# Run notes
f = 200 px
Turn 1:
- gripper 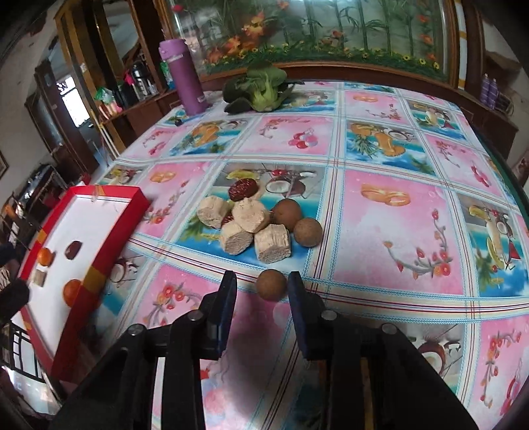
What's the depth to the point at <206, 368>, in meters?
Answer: approx. 0.110 m
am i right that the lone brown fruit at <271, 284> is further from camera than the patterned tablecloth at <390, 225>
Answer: no
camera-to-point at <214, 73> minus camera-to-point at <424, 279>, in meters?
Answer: approx. 0.961 m
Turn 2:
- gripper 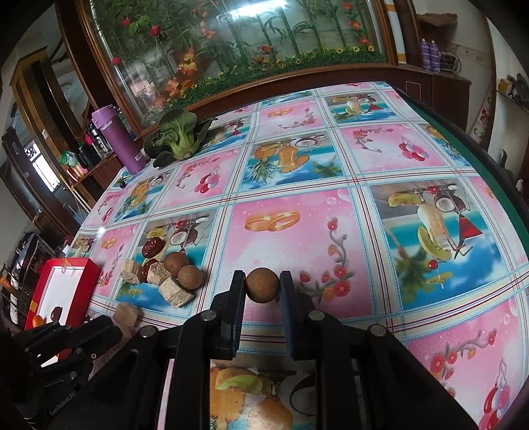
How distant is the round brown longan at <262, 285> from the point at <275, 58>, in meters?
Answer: approx. 1.294 m
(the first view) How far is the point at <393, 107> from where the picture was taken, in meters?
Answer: approx. 0.302 m
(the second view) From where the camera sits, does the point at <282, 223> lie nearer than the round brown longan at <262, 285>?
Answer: no
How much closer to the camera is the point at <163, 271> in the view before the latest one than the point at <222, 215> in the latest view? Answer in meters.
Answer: 0.057 m
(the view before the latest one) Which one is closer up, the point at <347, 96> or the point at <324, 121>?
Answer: the point at <324, 121>
